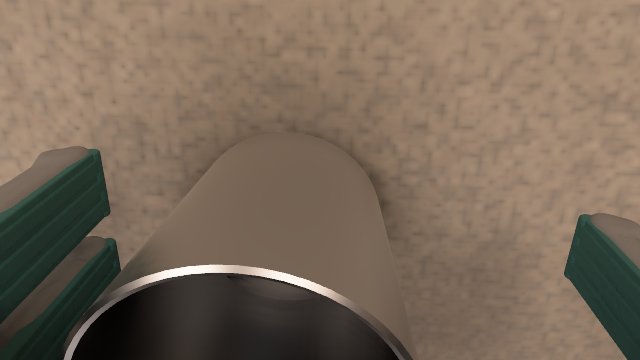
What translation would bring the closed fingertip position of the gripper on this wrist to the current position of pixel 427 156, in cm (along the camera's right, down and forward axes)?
(2.9, -2.2, 2.3)

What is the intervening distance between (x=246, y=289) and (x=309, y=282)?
0.311ft

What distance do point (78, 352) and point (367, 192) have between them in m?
0.079

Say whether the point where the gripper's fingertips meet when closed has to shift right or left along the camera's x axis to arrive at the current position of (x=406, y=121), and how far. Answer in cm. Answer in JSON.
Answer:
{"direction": "right", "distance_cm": 2.1}

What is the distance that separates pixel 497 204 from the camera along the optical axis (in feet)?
0.525

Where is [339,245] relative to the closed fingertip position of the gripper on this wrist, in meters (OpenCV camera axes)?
(-0.001, -0.002, -0.037)

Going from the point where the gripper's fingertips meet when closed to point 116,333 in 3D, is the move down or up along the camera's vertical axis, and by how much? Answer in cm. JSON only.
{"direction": "down", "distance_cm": 2.0}

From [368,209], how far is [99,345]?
2.67 inches

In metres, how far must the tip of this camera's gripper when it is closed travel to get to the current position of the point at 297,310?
0.046

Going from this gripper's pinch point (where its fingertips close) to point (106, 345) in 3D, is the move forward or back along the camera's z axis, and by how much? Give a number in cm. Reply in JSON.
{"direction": "back", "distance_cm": 2.5}

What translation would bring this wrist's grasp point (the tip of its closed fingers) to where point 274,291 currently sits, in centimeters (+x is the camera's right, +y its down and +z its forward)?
(-2.0, 2.3, 3.6)

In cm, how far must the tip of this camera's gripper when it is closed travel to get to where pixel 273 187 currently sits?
3.0

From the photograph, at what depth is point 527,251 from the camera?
167mm

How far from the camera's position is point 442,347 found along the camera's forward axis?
18.6cm

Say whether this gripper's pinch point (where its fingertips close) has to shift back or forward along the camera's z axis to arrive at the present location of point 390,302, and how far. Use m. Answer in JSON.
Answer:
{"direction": "back", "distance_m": 0.039}

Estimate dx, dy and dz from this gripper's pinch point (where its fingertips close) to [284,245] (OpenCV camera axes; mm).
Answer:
(-11, -3, -45)

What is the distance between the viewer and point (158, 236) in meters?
0.100

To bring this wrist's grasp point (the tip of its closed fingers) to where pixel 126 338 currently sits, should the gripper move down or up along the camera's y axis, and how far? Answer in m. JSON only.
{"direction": "down", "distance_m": 0.023}

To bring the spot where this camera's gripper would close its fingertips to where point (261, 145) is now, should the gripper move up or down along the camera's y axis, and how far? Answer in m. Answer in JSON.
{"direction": "up", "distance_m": 0.024}

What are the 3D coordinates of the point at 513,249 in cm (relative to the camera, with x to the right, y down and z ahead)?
(6.5, 2.3, 16.7)
